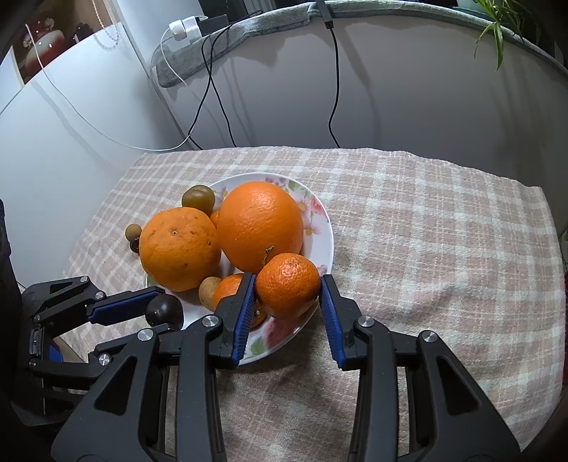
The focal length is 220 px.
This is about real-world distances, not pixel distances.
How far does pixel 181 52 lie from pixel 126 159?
0.983ft

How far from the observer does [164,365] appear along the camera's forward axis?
0.203ft

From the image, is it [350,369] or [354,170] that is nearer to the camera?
[350,369]

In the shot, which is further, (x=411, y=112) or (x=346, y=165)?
(x=411, y=112)

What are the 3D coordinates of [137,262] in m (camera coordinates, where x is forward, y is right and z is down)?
(0.236, -0.194, 0.050)

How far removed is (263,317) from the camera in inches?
5.50

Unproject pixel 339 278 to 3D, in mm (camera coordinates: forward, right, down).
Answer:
(165, 42, 42)

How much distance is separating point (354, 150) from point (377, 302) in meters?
0.189

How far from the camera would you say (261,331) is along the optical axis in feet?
0.439

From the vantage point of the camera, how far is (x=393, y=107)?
1.013 ft

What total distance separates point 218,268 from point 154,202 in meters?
0.200

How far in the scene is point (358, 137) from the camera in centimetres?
39.2

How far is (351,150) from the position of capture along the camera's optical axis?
25.8cm

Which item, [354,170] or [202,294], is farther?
[354,170]

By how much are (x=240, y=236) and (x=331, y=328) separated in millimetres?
81

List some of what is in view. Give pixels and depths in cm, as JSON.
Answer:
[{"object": "mandarin", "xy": [287, 284], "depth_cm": 10.2}, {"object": "checked cloth", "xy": [426, 231], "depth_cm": 16.6}]

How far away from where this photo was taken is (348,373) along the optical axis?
0.391ft

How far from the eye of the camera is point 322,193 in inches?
8.78
